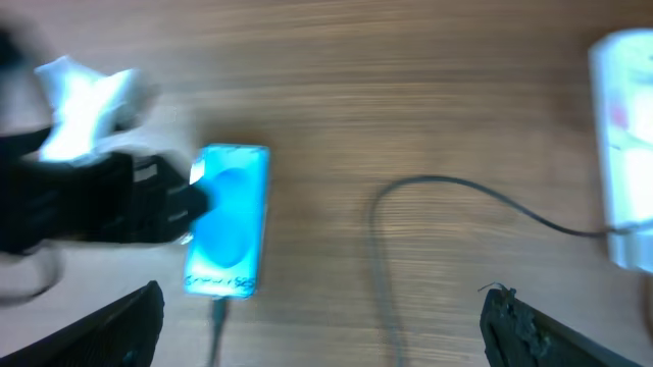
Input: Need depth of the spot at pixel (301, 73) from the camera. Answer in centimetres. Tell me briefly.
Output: Roughly 34.2 cm from the viewpoint.
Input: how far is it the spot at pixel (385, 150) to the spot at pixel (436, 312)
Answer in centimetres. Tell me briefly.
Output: Approximately 15.6 cm.
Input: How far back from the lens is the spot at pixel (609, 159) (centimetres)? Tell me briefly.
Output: 29.5 cm or so.
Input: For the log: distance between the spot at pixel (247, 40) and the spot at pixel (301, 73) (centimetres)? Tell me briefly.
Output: Around 7.2 cm.
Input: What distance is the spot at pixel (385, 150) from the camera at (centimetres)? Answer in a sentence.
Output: The spot at pixel (385, 150) sits about 32.2 cm away.
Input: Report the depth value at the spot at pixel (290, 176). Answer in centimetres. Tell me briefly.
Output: Depth: 32.8 cm.
